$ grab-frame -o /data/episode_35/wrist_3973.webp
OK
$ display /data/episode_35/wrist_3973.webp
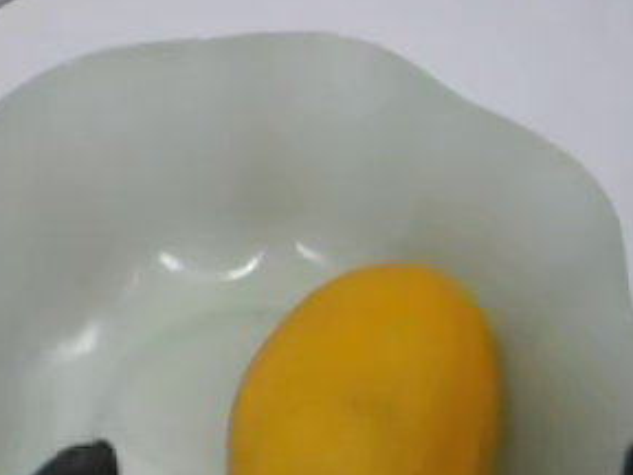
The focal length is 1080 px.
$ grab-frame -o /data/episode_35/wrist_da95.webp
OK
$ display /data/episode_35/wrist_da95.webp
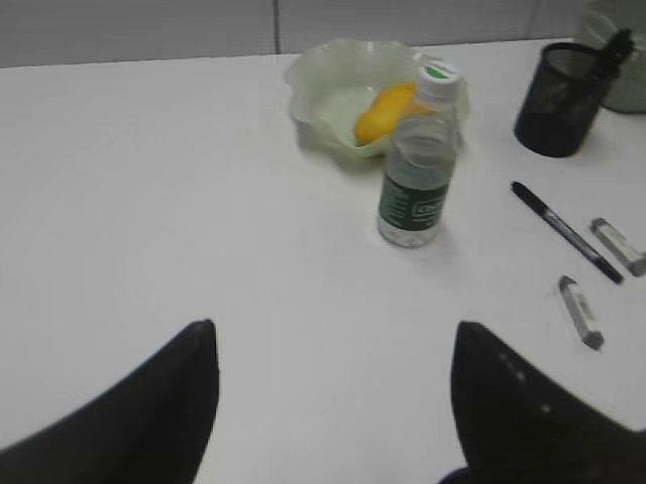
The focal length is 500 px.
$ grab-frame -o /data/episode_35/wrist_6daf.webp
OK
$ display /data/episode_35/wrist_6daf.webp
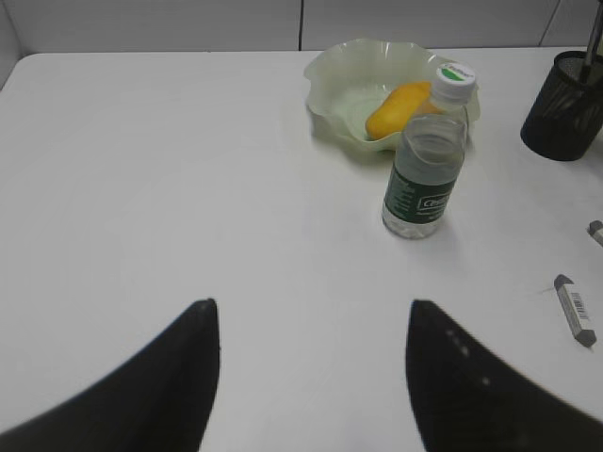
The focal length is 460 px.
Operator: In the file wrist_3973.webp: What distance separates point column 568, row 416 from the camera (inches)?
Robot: Around 10.2 in.
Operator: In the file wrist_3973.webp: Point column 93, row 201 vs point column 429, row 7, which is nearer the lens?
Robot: Point column 93, row 201.
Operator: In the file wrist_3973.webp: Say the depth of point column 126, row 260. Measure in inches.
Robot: Around 12.3 in.
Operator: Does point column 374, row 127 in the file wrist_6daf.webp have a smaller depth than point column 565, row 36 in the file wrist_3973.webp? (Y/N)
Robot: N.
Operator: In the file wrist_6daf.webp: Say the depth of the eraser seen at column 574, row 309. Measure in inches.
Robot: Around 15.6 in.
